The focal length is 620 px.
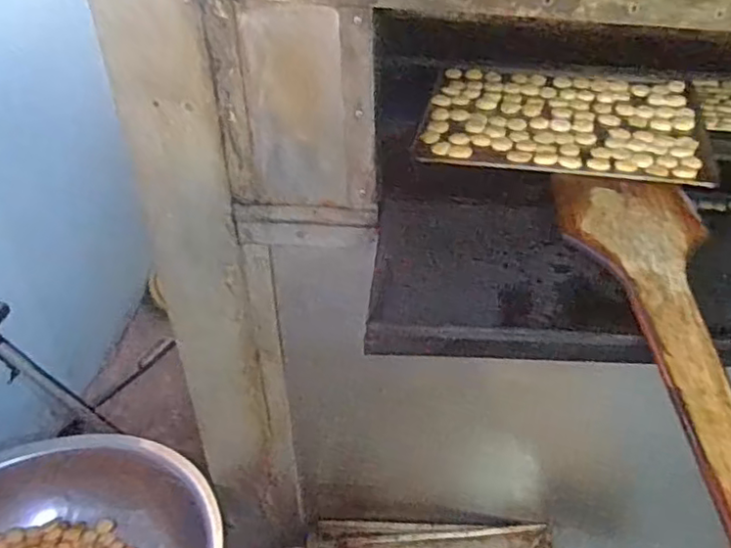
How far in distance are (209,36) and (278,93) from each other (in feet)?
0.324

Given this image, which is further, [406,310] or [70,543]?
[70,543]

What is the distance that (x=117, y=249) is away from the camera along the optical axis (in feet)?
6.660

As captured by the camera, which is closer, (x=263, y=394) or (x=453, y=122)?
(x=453, y=122)

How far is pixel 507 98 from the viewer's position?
1.063 m

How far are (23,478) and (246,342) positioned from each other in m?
0.651

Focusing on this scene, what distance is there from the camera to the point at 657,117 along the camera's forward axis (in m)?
0.990

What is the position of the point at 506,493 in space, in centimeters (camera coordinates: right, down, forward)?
(32.5, 50.3, 136.9)

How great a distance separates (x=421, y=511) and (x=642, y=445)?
56.5 centimetres

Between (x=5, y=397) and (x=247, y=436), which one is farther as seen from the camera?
(x=5, y=397)

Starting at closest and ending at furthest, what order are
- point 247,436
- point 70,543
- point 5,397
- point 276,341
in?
point 276,341
point 247,436
point 70,543
point 5,397

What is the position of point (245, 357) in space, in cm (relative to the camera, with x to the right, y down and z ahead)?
(-19.9, 14.7, 111.2)

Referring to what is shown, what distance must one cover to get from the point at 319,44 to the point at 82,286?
140.3 centimetres

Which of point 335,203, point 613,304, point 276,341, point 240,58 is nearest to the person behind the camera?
point 613,304

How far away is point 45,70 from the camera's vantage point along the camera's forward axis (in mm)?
1643

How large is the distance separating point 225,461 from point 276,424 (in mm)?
140

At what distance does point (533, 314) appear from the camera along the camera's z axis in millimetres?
720

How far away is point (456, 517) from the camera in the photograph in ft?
4.515

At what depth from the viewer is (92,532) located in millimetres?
1381

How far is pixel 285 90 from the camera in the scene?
0.837 m

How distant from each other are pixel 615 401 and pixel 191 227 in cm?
106.9

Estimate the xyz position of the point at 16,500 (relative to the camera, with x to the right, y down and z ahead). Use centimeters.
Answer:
(-69.9, 46.7, 137.1)

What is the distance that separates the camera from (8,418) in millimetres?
1676
